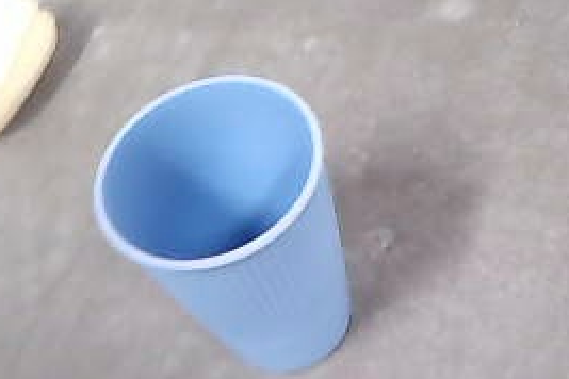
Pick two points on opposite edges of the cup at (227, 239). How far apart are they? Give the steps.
Physical size ≈ 7.5 cm
Edges: (175, 298), (321, 134)
Size in pixels = √((321 − 175)² + (298 − 134)²) = 220 px
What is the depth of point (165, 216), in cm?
36.1
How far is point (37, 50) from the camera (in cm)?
50.1
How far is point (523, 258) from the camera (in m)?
0.401
